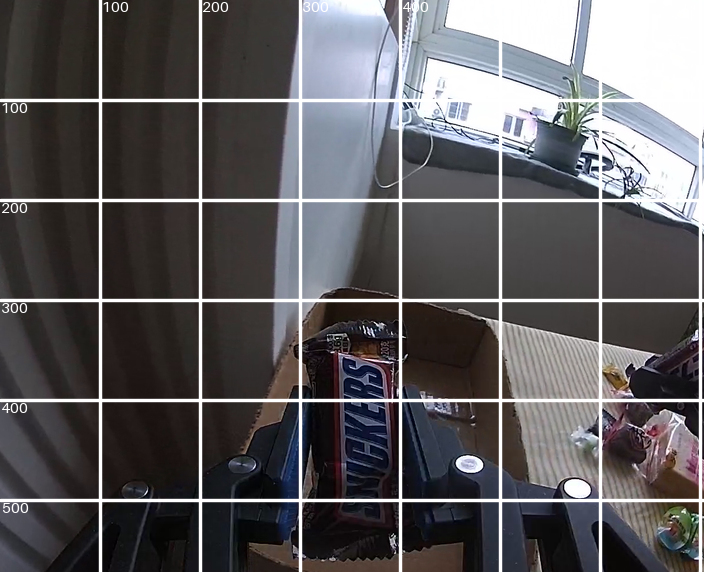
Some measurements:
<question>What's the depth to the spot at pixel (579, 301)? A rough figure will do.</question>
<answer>825 mm.</answer>
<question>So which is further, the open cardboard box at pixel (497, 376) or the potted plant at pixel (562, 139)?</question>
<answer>The potted plant.</answer>
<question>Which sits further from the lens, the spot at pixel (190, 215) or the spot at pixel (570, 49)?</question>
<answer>The spot at pixel (570, 49).</answer>
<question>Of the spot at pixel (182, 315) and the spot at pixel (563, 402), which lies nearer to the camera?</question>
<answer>The spot at pixel (182, 315).</answer>
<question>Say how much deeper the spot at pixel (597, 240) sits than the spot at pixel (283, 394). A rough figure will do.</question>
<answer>510 mm.</answer>
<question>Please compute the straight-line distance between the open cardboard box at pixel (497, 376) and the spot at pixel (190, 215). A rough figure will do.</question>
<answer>262 mm.</answer>
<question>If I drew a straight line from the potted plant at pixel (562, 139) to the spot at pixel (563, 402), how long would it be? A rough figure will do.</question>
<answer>696 mm.</answer>
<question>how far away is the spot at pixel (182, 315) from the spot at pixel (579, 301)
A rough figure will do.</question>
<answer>933 mm.</answer>
